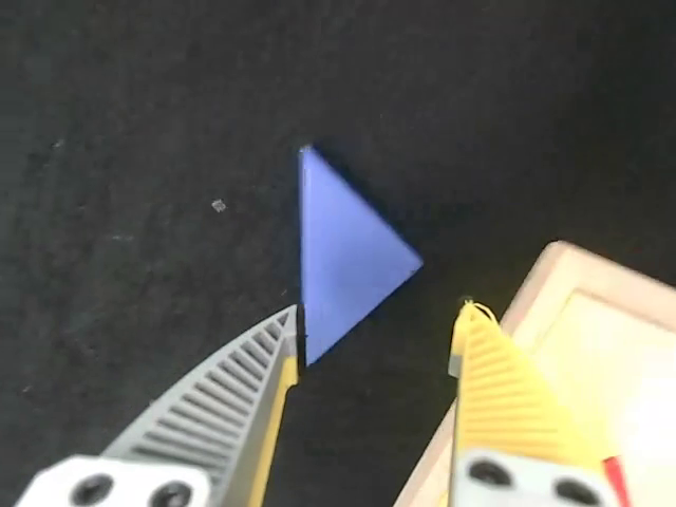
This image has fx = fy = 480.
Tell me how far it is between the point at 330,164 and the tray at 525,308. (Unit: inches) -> 3 in
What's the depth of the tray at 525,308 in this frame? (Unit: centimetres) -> 14 cm
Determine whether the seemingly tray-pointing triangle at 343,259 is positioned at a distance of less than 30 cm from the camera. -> yes
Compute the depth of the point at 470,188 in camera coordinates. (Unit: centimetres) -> 14 cm
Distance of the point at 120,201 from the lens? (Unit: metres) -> 0.14 m
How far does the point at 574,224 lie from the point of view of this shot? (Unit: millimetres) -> 144 mm
